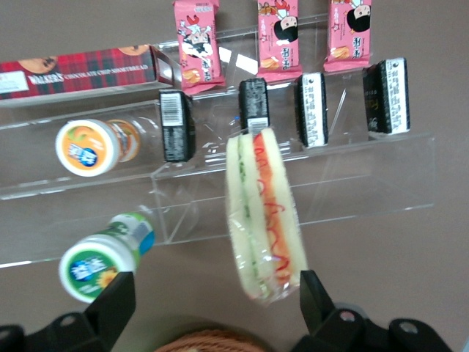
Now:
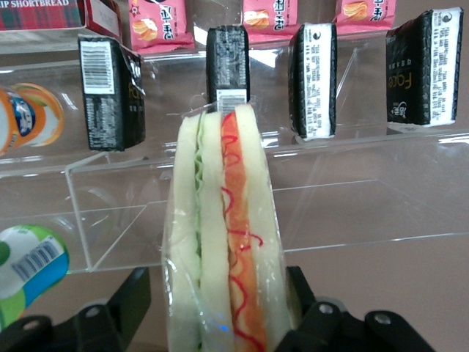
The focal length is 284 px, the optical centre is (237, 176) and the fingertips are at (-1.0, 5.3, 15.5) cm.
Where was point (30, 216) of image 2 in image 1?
[127, 207]
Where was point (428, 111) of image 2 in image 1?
[390, 124]
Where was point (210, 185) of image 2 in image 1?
[250, 178]
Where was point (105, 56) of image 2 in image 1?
[176, 102]
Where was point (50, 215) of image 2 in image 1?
[140, 206]
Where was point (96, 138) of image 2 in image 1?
[170, 154]
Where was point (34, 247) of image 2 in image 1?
[137, 225]
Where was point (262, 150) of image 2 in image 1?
[281, 156]
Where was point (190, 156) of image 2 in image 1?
[235, 162]
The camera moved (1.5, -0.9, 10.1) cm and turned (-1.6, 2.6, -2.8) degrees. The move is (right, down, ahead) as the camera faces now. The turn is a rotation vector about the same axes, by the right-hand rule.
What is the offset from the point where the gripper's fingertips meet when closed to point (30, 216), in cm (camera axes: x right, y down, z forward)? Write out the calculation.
Same point in image 1: (127, 207)
Lens distortion: small
Without the rotation = (127, 207) rotated by (1.6, -2.6, 2.8) degrees = (111, 194)
Shift in x = 111 - 30 = 81 px
Pixels from centre = 111 - 237 = -126 px
Depth = (focal length * move right - pixels from centre * move ahead) / shift = (284 * 1.5 - (-126) * 10.1) / 81 = (426 - (-1272.6)) / 81 = 1698.6 / 81 = 21.0 cm
Right of the camera: about -15.6 cm
Down from the camera: about 3.0 cm
From the fingertips = (right, down, depth) - fingertips = (-15.6, 3.0, 21.0) - (-1.0, 5.3, 15.5) = (-14.6, -2.3, 5.5) cm
Between the fingers? no
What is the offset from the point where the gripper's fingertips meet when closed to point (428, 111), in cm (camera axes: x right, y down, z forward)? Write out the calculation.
Same point in image 1: (390, 124)
Lens distortion: small
Without the rotation = (390, 124) rotated by (1.6, -2.6, 2.8) degrees = (377, 124)
Shift in x = 377 - 428 = -51 px
Pixels from centre = 377 - 237 = 140 px
Depth = (focal length * move right - pixels from centre * move ahead) / shift = (284 * 1.5 - 140 * 10.1) / (-51) = (426 - 1414) / (-51) = -988 / (-51) = 19.4 cm
Right of the camera: about 13.3 cm
Down from the camera: about -4.5 cm
From the fingertips = (right, down, depth) - fingertips = (13.3, -4.5, 19.4) - (-1.0, 5.3, 15.5) = (14.3, -9.8, 3.9) cm
Between the fingers? no
